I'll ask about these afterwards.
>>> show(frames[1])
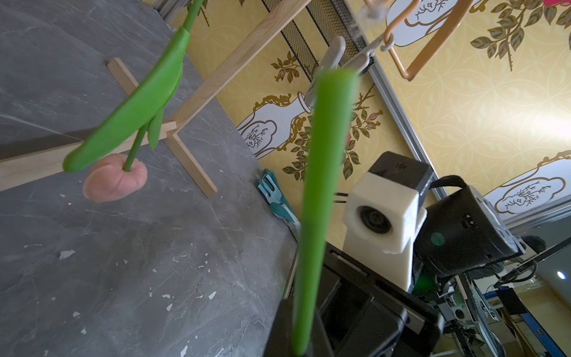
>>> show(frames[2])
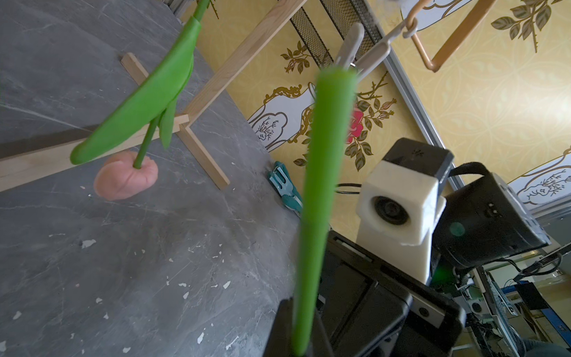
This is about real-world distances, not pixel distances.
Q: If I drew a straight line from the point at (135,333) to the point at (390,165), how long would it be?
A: 30.1 cm
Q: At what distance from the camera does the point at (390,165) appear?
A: 12.7 cm
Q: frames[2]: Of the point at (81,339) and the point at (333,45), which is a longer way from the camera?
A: the point at (333,45)
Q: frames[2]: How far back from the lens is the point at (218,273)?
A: 37.1 cm
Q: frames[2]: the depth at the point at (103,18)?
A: 43.1 cm
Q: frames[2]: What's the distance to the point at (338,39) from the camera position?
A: 61.5 cm
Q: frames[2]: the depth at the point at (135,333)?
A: 25.3 cm
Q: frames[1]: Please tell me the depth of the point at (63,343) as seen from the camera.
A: 21.7 cm
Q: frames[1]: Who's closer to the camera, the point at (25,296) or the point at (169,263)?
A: the point at (25,296)
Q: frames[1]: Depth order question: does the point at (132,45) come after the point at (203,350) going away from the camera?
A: yes
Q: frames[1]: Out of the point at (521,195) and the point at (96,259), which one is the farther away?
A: the point at (521,195)
